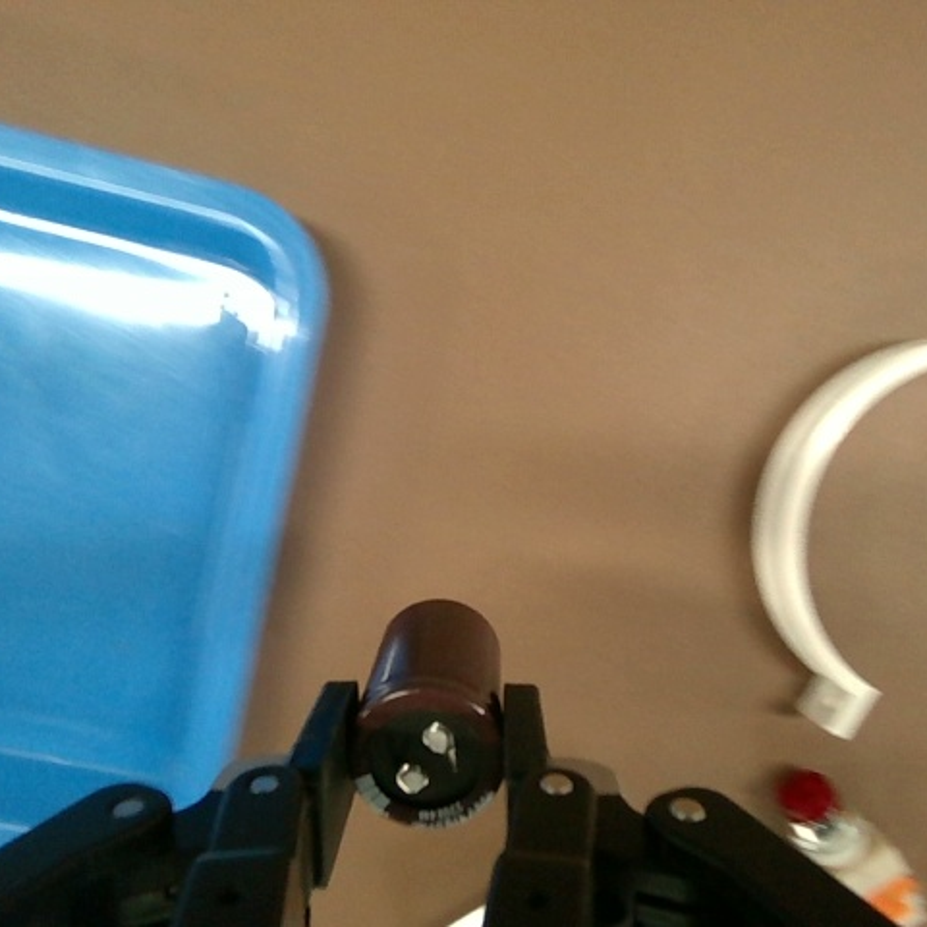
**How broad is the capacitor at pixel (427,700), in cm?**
2.7 centimetres

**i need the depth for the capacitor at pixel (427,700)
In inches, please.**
5.5 inches

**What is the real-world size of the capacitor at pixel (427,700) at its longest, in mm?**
50 millimetres

